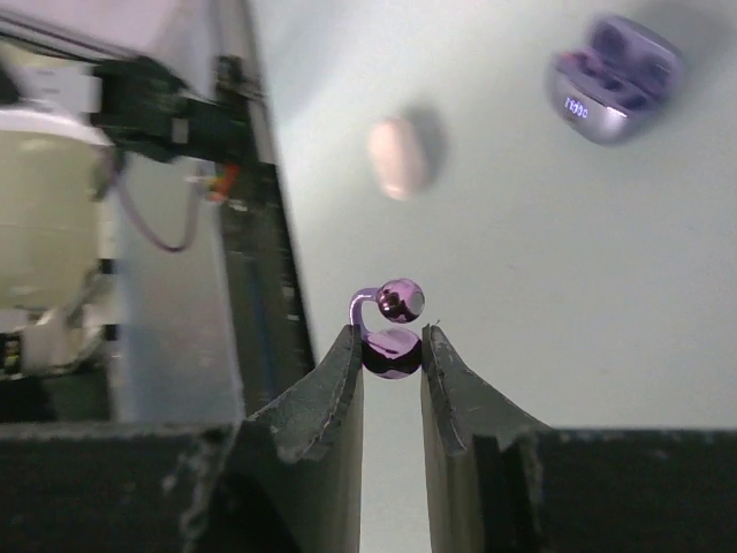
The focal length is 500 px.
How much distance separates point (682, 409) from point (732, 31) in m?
0.183

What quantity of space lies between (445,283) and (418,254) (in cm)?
3.3

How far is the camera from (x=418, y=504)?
0.357 m

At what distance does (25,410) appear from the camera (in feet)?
3.133

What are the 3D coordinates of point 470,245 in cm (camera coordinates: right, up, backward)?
(6.9, 2.1, -33.1)

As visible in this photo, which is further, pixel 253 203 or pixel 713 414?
pixel 253 203

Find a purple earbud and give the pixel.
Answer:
[394, 334]

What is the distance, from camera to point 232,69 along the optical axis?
576 mm

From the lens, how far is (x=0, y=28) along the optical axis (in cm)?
65.3

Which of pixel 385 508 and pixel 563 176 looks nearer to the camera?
pixel 563 176

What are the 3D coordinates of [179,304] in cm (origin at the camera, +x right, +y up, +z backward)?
(-24.4, -3.7, -65.6)

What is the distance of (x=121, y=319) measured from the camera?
821 millimetres

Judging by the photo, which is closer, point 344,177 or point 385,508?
point 385,508

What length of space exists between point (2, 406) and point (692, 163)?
3.704ft

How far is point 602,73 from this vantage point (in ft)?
0.812

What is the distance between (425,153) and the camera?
0.363 m

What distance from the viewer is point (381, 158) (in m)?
0.365

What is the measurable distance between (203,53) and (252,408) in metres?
0.444
